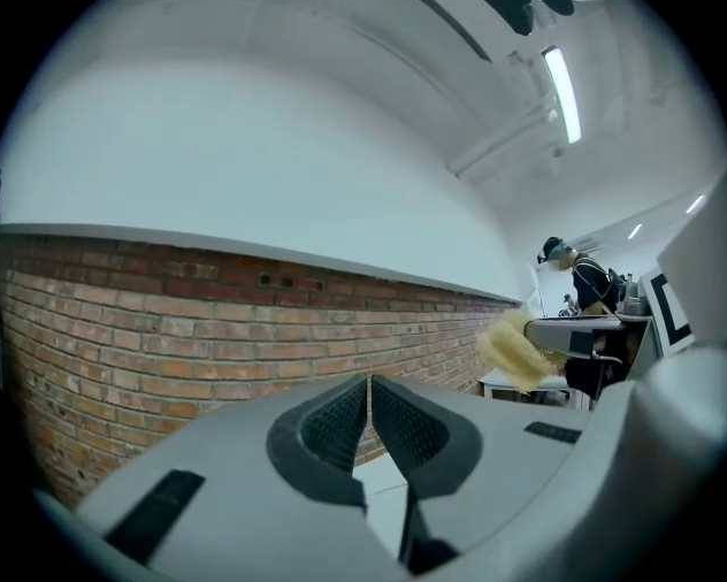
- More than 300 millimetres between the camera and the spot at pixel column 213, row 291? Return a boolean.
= true
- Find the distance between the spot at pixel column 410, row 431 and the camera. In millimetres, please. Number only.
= 71
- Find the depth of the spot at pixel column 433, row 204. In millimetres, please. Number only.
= 1027
